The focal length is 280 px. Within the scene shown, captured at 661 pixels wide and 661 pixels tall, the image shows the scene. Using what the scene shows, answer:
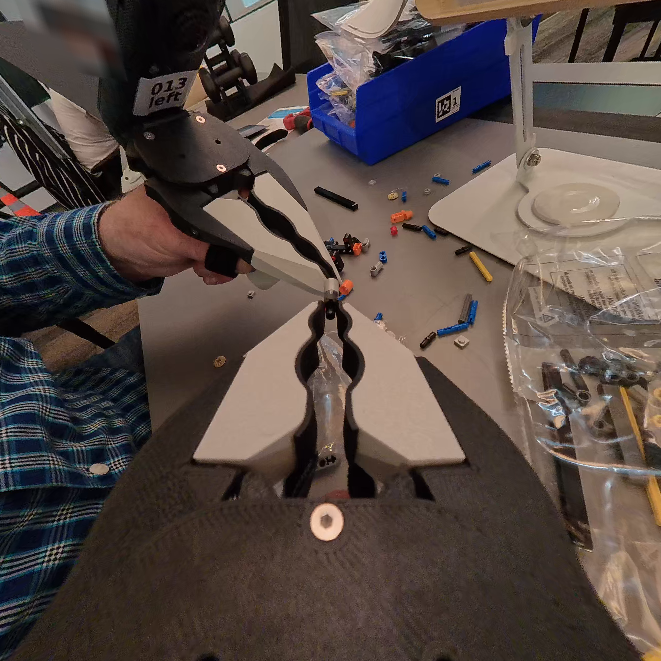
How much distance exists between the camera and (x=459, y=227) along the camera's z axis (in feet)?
0.96

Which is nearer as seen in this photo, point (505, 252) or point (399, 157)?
point (505, 252)

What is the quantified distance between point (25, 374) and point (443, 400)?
28.2 cm

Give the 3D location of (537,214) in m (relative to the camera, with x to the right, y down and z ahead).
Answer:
(0.195, -0.110, 0.262)

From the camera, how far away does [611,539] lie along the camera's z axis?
13.4 centimetres

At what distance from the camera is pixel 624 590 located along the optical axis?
0.12 metres

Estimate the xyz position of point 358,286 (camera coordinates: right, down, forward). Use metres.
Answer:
(0.029, -0.047, 0.292)

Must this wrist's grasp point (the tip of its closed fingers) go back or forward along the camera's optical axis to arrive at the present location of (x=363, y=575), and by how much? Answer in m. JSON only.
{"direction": "back", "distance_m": 0.109}

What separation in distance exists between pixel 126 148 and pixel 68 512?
0.23m

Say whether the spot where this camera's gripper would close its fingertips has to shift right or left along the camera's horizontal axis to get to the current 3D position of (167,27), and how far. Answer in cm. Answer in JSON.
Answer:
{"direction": "left", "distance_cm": 7.4}

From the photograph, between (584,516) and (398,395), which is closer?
(398,395)

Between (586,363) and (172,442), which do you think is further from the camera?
(586,363)

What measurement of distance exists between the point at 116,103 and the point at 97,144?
2074 millimetres

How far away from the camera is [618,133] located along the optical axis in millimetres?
308

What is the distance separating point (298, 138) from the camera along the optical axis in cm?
60.7

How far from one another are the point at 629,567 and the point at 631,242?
227mm

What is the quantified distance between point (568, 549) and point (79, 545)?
9.75 inches

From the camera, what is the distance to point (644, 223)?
22.7 centimetres

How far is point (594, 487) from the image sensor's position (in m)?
0.15

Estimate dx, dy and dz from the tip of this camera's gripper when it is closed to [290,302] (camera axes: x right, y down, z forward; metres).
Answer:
(-0.045, -0.016, 0.156)

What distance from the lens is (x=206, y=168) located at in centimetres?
17.8

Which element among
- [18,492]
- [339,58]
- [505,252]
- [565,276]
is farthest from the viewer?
[339,58]

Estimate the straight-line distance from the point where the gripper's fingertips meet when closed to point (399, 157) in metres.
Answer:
0.38

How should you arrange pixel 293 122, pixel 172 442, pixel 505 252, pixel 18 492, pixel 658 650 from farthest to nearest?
pixel 293 122 > pixel 505 252 > pixel 18 492 > pixel 658 650 > pixel 172 442

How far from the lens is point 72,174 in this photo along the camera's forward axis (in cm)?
150.0

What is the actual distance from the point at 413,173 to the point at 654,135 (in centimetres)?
24.3

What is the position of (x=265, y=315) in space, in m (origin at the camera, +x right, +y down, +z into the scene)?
(-0.072, -0.016, 0.308)
